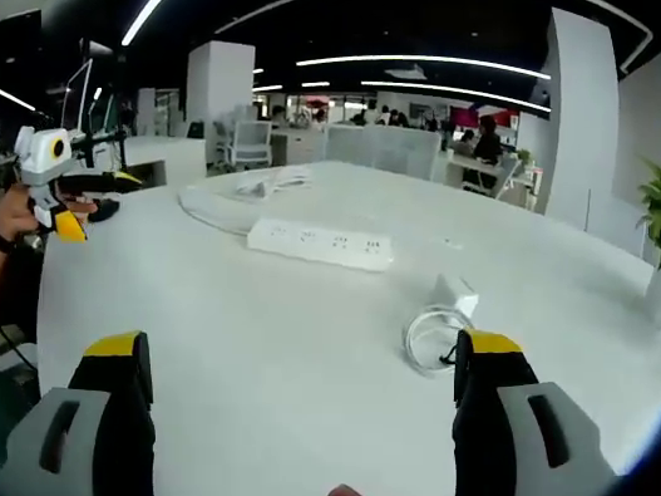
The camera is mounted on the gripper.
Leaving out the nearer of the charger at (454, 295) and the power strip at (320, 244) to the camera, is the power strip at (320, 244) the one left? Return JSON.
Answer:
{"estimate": "yes"}
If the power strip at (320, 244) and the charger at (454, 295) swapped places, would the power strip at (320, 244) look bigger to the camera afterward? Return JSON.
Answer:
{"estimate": "yes"}
